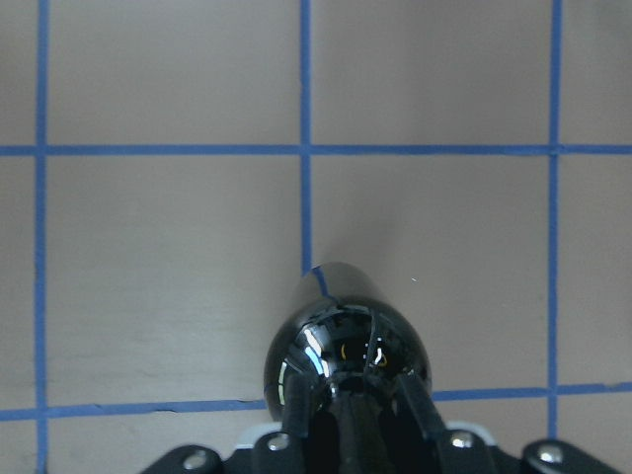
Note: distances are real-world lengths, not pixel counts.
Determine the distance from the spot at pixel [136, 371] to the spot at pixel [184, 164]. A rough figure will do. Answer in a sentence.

A straight line from the spot at pixel [136, 371] to the spot at pixel [184, 164] would be 20 centimeters long.

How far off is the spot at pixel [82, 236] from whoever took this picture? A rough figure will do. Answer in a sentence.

The depth of the spot at pixel [82, 236] is 42 centimeters.

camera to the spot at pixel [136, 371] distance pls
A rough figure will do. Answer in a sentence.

The spot at pixel [136, 371] has a depth from the camera of 42 centimeters.

